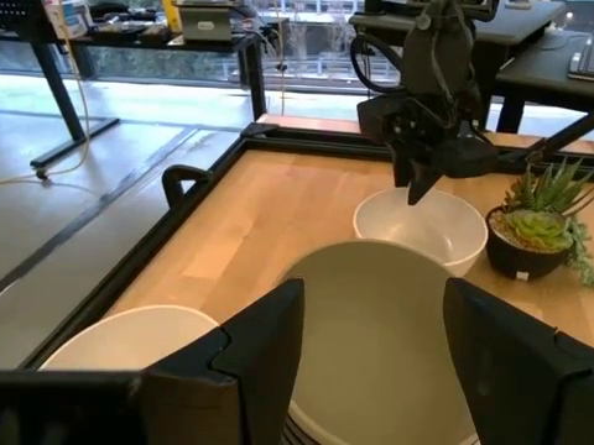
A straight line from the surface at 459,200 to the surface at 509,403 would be 17.5 in long.
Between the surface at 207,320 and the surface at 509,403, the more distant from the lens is the surface at 207,320.
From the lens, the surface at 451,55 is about 13.7 in away.
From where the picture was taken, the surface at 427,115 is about 15.6 in away.
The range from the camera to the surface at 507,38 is 34.8 in.
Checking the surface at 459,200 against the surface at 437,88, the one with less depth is the surface at 437,88.
